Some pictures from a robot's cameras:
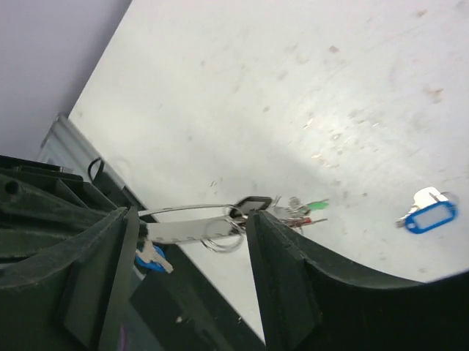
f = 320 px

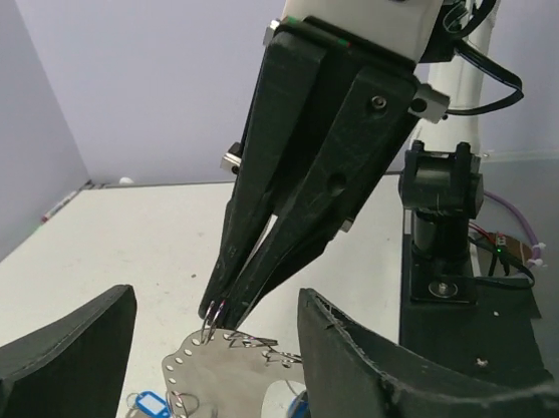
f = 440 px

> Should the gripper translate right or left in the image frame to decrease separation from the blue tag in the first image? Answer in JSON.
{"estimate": "right"}
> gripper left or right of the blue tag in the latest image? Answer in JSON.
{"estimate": "right"}
